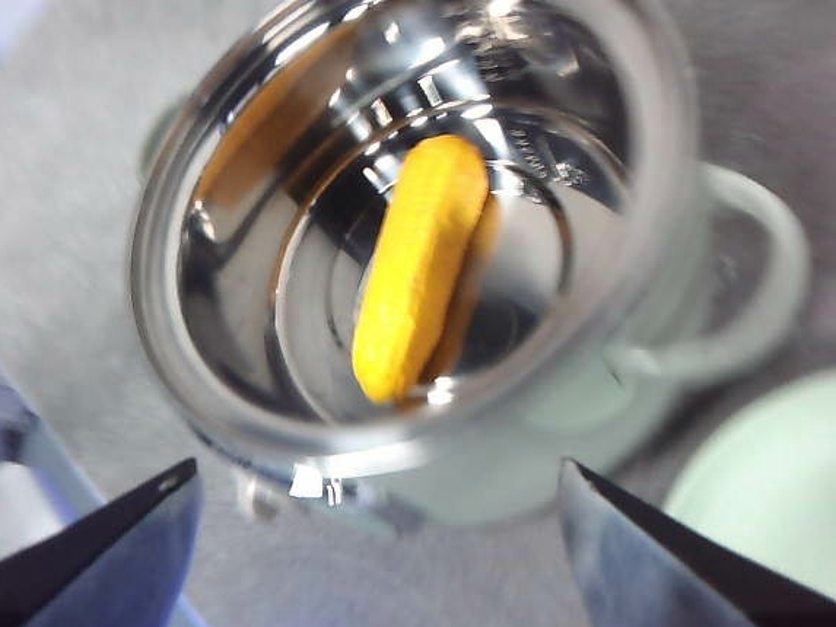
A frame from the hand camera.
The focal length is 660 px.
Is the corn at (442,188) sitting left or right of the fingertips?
Right.

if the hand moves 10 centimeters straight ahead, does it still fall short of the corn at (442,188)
Yes.

